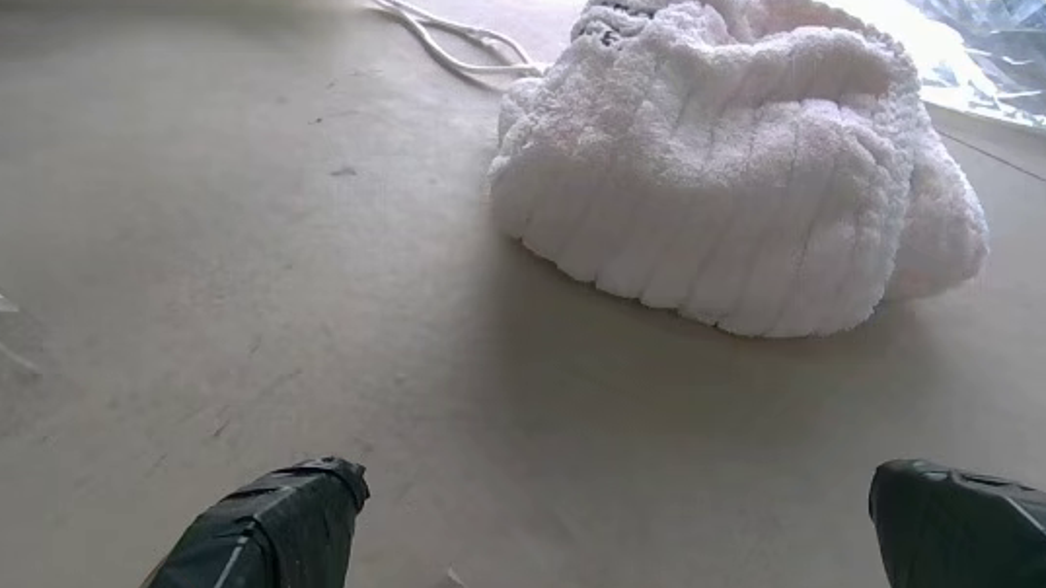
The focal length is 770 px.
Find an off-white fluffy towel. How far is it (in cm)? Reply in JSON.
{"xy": [729, 160], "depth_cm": 19.7}
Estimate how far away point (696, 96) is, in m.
0.208
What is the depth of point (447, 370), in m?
0.198
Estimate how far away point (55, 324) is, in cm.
19.5
